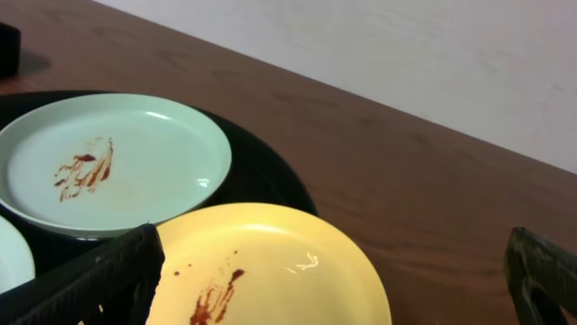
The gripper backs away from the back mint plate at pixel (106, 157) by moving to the right.
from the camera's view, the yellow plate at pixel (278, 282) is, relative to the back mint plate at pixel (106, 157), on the right.
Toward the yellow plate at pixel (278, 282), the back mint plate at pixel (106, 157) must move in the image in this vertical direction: down.
